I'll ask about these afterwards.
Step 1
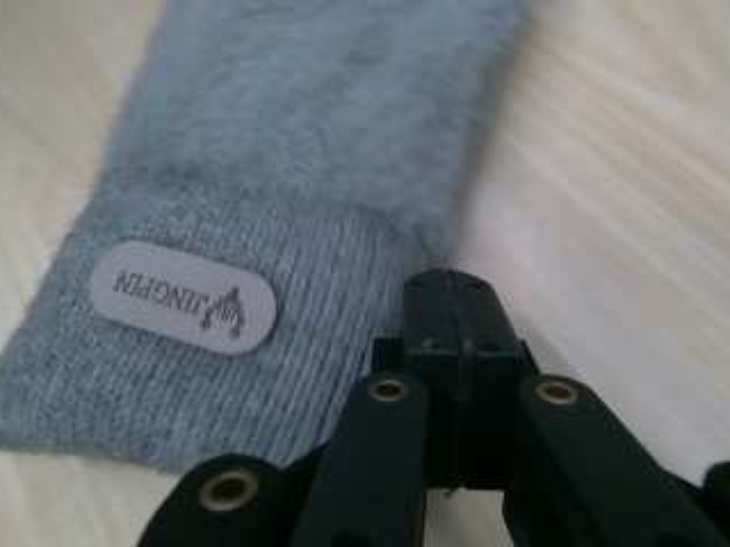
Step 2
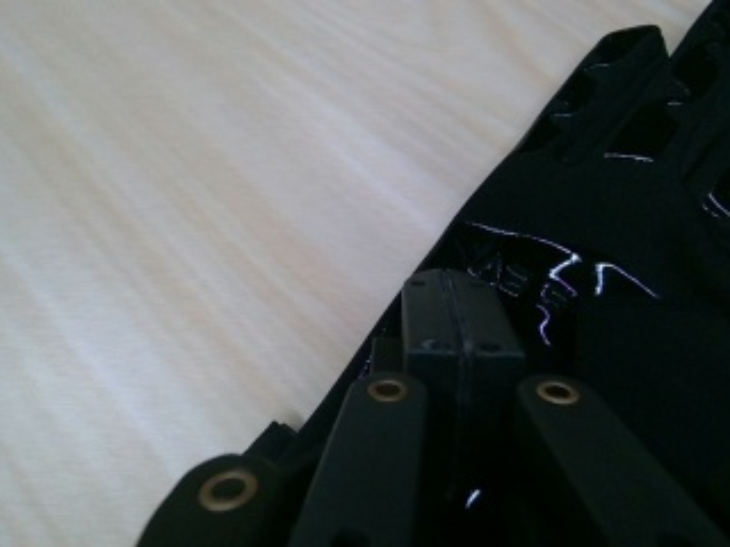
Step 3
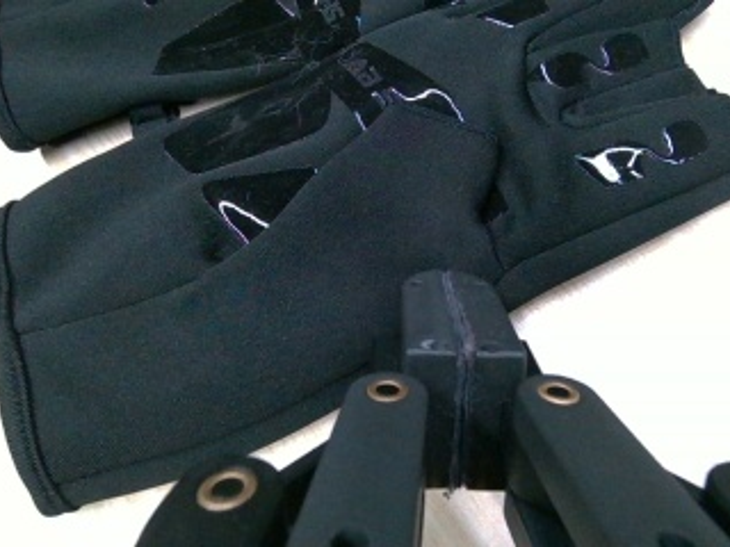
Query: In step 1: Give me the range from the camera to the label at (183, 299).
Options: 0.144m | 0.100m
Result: 0.100m
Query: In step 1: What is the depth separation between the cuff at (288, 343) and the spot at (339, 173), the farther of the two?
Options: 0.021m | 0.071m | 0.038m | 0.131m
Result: 0.021m
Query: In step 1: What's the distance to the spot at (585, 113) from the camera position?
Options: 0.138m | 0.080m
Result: 0.138m
